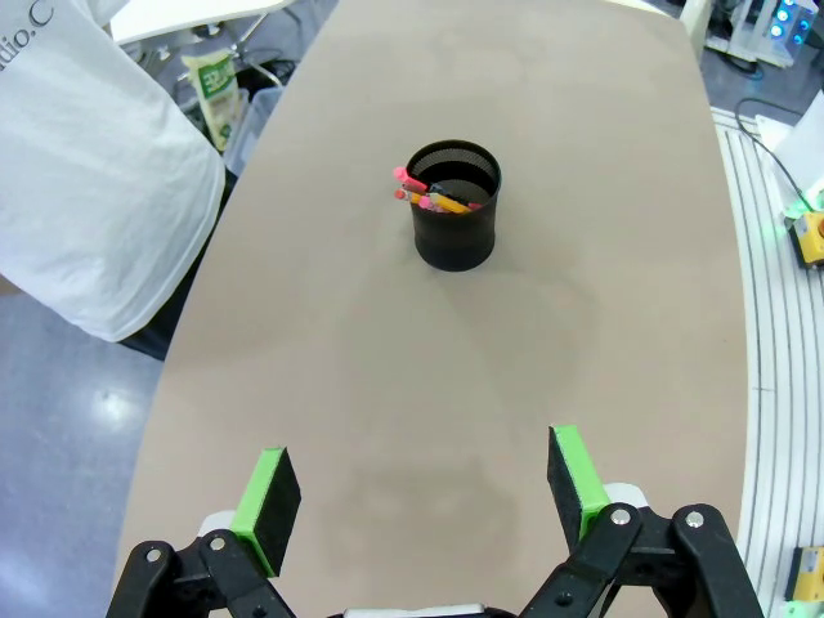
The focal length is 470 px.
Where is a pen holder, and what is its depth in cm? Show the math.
Pixel: (453, 243)
Opposite edges: (453, 140), (453, 271)
Apparent size = 271 - 140 = 131 px
True size ≈ 12.5 cm
Distance = focal length × true size / apparent size = 470 × 12.5 / 131 = 44.8 cm
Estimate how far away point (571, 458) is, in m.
0.12
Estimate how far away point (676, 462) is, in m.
0.37
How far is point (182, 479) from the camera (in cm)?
41.0
